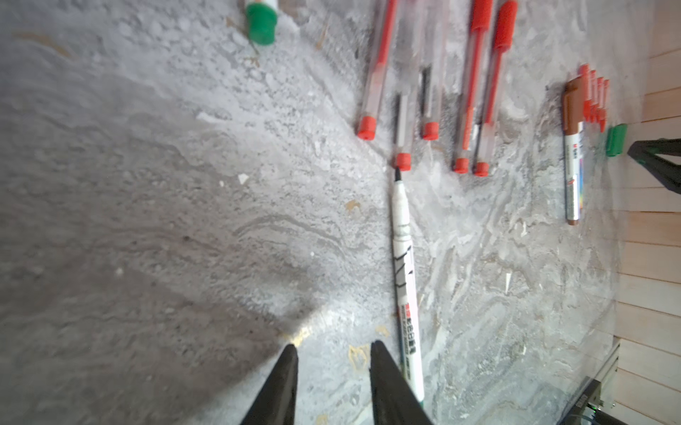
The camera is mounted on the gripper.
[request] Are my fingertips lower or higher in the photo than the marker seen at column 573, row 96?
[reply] Lower.
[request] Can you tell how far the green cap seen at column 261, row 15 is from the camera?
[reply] 8.0 cm.
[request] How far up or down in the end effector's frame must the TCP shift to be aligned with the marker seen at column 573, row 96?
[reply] 8.3 cm up.
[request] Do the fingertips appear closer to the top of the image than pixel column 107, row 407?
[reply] Yes.
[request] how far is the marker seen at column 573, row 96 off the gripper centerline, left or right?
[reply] 24.5 cm right.
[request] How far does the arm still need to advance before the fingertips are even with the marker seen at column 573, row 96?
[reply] 20.3 cm.
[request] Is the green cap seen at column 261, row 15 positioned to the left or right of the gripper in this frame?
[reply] Left.
